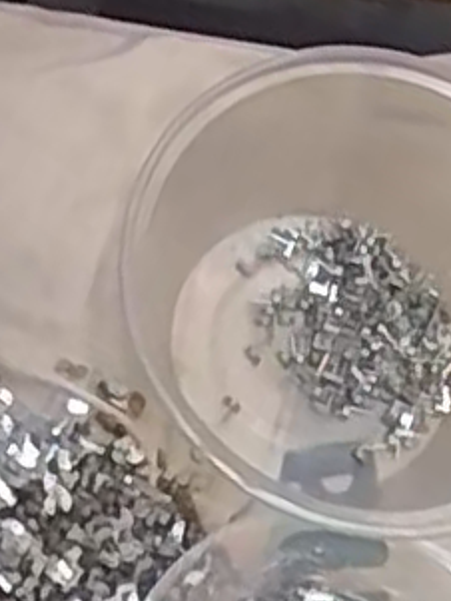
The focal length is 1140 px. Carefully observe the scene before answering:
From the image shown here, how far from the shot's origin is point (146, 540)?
1.199ft

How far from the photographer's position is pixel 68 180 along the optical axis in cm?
40.1

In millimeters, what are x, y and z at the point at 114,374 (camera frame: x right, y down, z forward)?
(-37, 24, 383)

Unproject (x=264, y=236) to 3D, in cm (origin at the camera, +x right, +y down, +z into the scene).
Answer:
(1.4, -2.3, 41.2)

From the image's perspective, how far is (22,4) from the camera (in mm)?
432

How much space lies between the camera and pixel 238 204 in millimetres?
414

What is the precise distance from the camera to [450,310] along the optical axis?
1.344 feet

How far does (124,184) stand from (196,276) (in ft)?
0.14

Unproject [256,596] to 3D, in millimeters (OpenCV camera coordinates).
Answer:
(9, 89, 363)

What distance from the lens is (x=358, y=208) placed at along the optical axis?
1.392 ft

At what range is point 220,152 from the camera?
0.41 meters

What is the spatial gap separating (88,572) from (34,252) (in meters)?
0.11

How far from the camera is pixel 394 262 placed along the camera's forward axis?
1.355 ft

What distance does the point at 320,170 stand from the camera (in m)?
0.42

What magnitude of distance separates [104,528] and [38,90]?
0.16m

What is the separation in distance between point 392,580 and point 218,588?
0.06 meters

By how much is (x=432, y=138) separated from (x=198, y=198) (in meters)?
0.09

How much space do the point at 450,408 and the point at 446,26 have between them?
14.1cm
